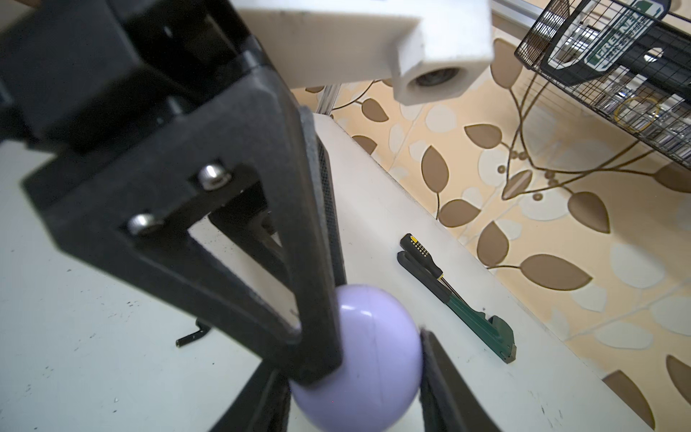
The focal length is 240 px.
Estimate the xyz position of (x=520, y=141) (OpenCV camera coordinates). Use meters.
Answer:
(0.355, -0.135, 0.519)

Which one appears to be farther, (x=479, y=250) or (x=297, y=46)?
(x=479, y=250)

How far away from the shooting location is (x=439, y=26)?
0.076 m

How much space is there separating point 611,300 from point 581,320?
0.066 meters

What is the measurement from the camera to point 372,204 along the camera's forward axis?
53.1 cm

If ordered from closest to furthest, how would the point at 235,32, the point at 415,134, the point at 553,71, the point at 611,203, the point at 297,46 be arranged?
the point at 235,32 → the point at 297,46 → the point at 553,71 → the point at 611,203 → the point at 415,134

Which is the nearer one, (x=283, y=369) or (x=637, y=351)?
(x=283, y=369)

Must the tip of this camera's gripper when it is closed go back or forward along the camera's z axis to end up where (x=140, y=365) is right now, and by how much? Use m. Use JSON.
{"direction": "forward", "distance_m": 0.093}

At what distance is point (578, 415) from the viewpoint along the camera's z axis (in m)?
0.369

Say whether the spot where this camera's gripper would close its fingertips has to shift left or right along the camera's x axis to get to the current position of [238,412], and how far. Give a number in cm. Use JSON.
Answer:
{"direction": "left", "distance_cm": 2.7}

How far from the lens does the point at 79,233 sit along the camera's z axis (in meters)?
0.056

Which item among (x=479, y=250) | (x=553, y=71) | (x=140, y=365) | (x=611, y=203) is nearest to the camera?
(x=140, y=365)

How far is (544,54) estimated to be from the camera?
0.364 m

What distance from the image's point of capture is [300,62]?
0.097m

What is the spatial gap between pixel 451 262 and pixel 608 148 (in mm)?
337

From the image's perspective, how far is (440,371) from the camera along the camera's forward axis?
0.072 m

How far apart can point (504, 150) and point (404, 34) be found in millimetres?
560

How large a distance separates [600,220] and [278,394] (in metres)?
0.622

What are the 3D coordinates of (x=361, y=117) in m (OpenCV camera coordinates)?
(0.023, -0.273, 0.769)

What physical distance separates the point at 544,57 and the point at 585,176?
0.789ft

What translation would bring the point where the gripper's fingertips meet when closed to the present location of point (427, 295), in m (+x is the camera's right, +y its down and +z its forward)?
(0.122, 0.083, 0.307)

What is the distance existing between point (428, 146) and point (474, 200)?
0.174 meters

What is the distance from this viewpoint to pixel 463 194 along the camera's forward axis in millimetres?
607

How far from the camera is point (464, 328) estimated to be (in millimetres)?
387

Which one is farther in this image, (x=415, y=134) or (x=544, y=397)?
(x=415, y=134)

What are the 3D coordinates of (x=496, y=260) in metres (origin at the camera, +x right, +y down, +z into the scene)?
(0.341, 0.116, 0.581)

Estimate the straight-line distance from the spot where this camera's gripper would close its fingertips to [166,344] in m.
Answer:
0.199
